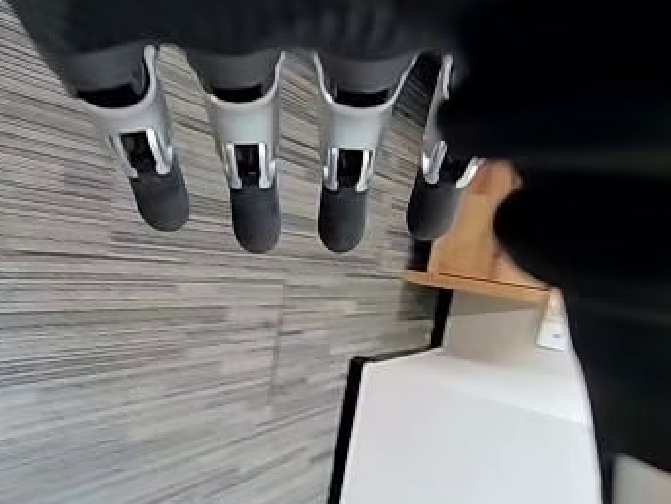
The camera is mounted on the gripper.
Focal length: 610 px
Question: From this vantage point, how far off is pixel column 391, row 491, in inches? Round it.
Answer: Roughly 54 in.

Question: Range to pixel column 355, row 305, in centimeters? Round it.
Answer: Roughly 138 cm.

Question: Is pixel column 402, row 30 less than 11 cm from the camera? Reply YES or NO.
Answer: YES.

